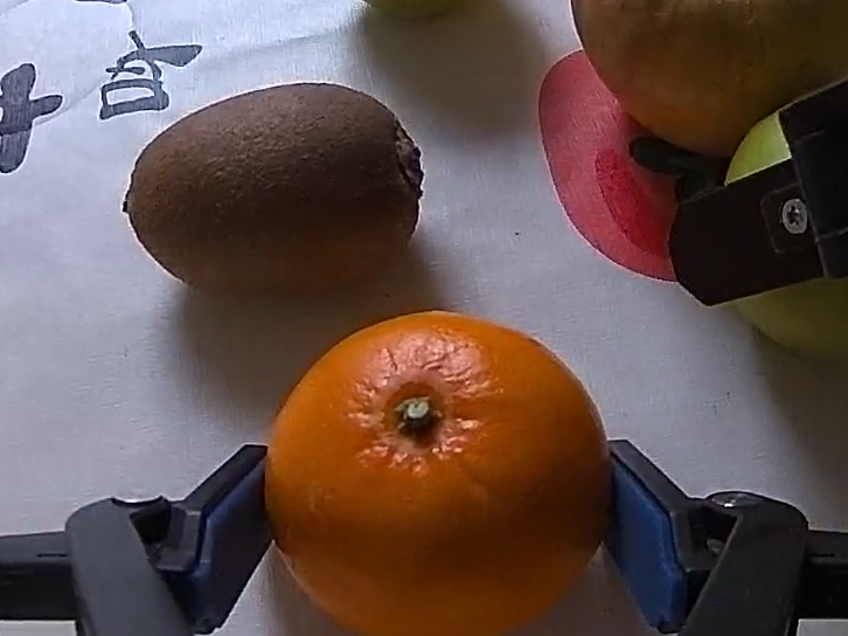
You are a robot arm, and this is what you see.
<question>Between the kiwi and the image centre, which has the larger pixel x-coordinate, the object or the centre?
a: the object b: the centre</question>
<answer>b</answer>
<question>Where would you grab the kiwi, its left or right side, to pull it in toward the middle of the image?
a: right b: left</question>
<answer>a</answer>
